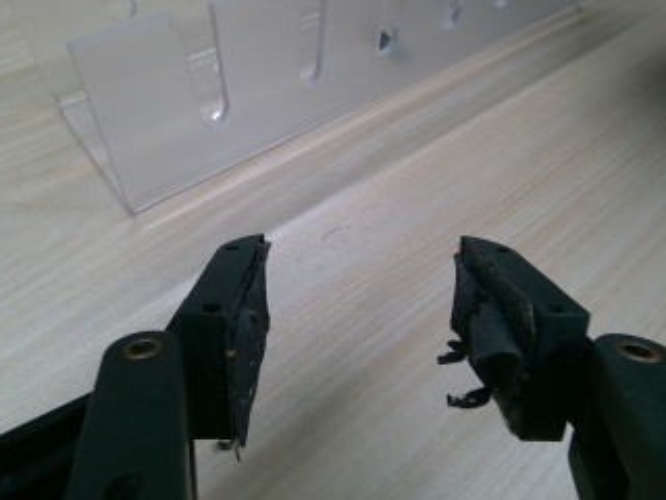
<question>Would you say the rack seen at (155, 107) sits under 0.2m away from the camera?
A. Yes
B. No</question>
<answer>A.</answer>
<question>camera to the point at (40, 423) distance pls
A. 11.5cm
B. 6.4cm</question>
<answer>B.</answer>
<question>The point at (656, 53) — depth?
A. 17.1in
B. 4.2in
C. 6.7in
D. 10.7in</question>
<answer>D.</answer>
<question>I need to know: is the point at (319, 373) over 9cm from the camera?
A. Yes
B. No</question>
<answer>A.</answer>
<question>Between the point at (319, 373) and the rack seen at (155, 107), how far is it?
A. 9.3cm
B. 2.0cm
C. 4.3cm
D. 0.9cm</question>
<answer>A.</answer>
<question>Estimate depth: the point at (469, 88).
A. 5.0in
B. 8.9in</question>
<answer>B.</answer>
